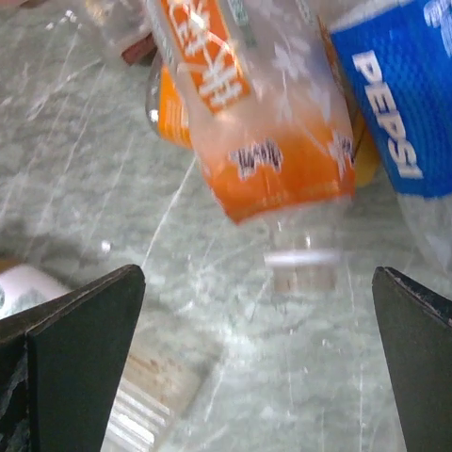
After mirroring the image left-to-right, is the bottle located at 426,51 on the right or left side?
Answer:
left
Imagine wiping the image blank with a sideways stroke beginning at the left border. Does the bottle located at 426,51 vanish ahead of the centre point?
Answer:
no
